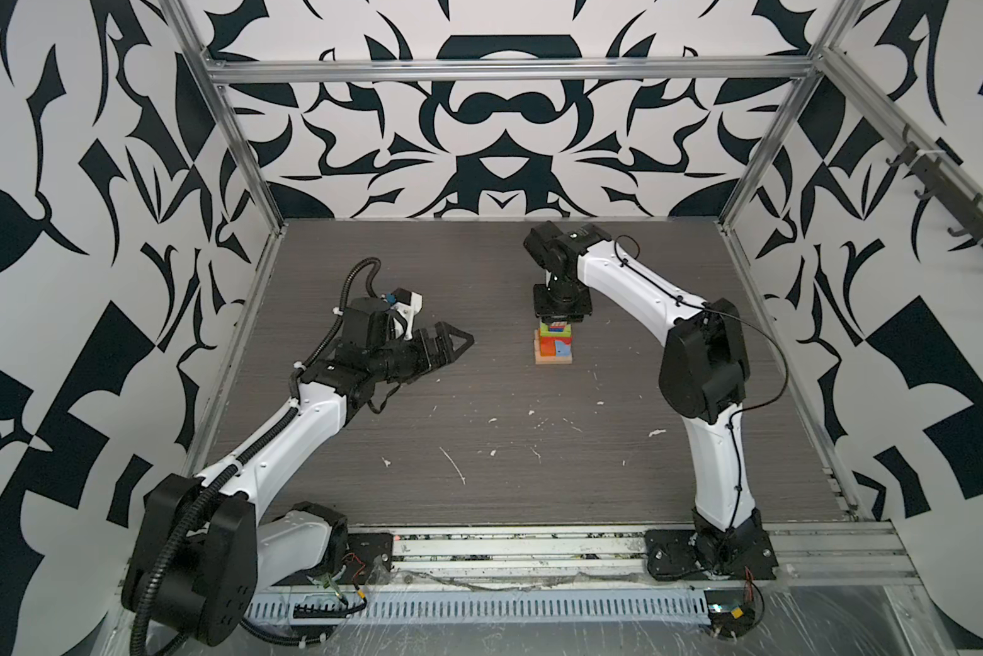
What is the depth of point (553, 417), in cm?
90.6
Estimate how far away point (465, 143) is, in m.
1.116
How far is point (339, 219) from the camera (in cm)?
128.6
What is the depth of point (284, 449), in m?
0.496
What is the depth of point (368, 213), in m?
1.265
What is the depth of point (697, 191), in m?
1.216
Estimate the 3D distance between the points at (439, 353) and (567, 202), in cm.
66.3
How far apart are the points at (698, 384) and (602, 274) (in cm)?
18.5
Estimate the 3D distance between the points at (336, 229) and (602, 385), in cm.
78.7
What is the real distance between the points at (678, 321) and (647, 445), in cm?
41.8
